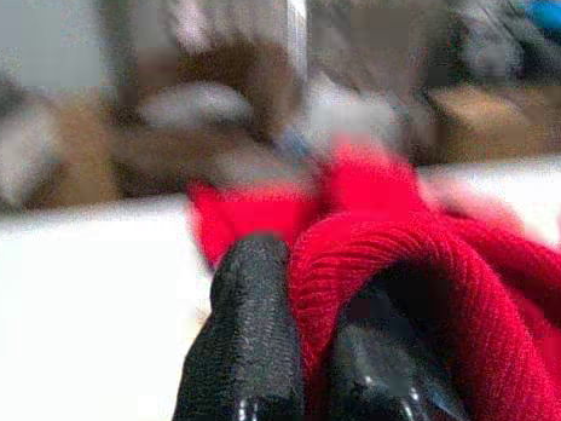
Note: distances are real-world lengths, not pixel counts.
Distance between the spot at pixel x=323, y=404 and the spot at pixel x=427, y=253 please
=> 0.025 metres
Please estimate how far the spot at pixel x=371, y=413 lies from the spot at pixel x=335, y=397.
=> 0.005 metres
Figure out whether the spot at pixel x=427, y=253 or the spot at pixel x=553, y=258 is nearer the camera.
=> the spot at pixel x=427, y=253
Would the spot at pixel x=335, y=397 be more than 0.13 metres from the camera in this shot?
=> no
